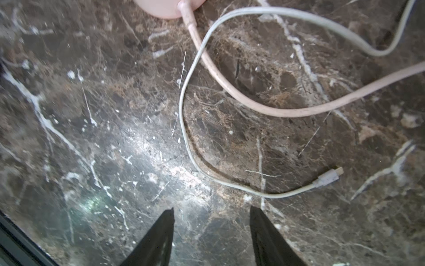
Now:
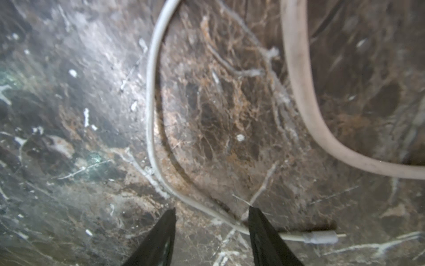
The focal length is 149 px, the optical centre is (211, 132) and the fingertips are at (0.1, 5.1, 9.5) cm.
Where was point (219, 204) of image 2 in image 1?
[241, 181]
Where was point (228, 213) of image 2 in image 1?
[250, 186]
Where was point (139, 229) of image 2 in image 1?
[201, 226]
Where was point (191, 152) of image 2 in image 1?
[211, 152]
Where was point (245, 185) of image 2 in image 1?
[249, 159]
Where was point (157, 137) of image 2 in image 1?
[192, 151]
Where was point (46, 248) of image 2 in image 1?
out of view
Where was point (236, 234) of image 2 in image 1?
[267, 203]
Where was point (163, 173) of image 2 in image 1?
[202, 172]
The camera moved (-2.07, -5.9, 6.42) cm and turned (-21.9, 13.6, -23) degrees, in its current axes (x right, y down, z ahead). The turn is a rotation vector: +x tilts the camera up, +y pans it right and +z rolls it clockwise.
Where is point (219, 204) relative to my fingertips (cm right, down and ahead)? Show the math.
Same point in image 1: (241, 181)
Lens distortion: small
With the camera's turn undone = (241, 181) rotated by (21.9, -13.6, 23) degrees = (196, 124)
Parallax in y = 124 − 204 = -80 px
Pixels from centre = 124 − 132 = -8 px
Depth = (focal length × move down − pixels from centre × move ahead) / parallax = (149 × (-5.9) − (-8) × 6.42) / (-80) = (-879.1 − (-51.36)) / (-80) = -827.74 / (-80) = 10.3 cm
Right of the camera ≈ 0.5 cm
Down from the camera ≈ 4.7 cm
From the fingertips = (right, down, depth) − fingertips = (0.5, 4.7, 10.3) − (0.1, 5.1, 9.5) = (0.4, -0.4, 0.8) cm
Between the fingers? maybe
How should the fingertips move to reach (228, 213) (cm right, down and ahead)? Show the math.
Same point in image 1: (250, 186)
Lens distortion: small
With the camera's turn undone = (250, 186) rotated by (21.9, -13.6, 23) degrees = (202, 131)
Parallax in y = 131 − 213 = -82 px
Pixels from centre = 131 − 132 = -1 px
Depth = (focal length × move down − pixels from centre × move ahead) / parallax = (149 × (-5.9) − (-1) × 6.42) / (-82) = (-879.1 − (-6.42)) / (-82) = -872.68 / (-82) = 10.6 cm
Right of the camera ≈ 1.2 cm
Down from the camera ≈ 5.4 cm
From the fingertips = (right, down, depth) − fingertips = (1.2, 5.4, 10.6) − (0.1, 5.1, 9.5) = (1.1, 0.3, 1.1) cm
Between the fingers? maybe
